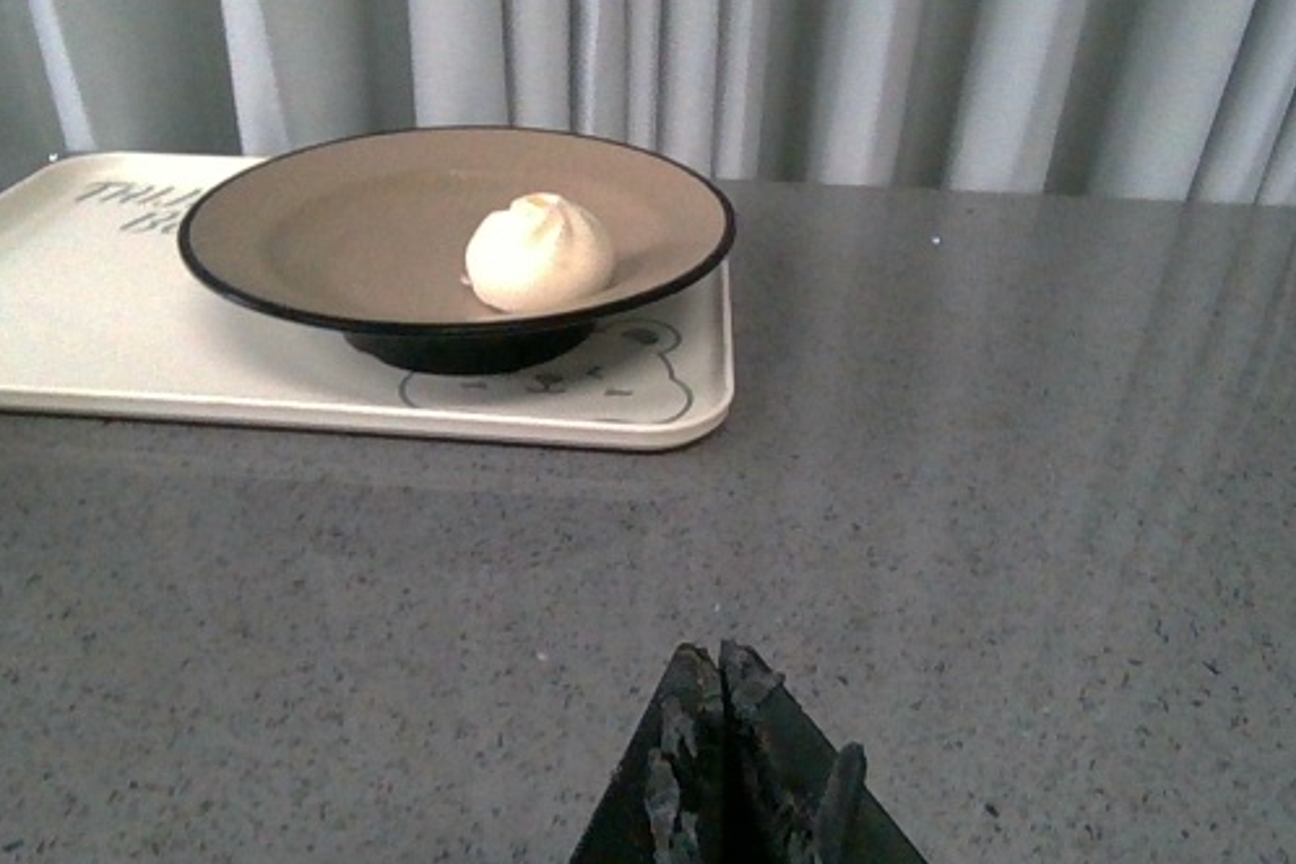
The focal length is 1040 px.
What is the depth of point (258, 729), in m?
0.263
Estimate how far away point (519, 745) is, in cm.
26.0
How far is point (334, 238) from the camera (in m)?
0.468
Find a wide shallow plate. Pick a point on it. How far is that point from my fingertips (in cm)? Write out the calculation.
Where the fingertips would meet: pixel (688, 672), depth ≈ 10.0 cm
Wide shallow plate: pixel (342, 232), depth ≈ 47.2 cm
Forward = object depth - fingertip depth = 47.2 - 10.0 = 37.2 cm
Right of the fingertips ≈ -12.9 cm
Down from the fingertips ≈ -11.7 cm
Straight-line distance = √(forward² + right² + down²) = √(37.2² + (-12.9)² + (-11.7)²) = 41.1 cm
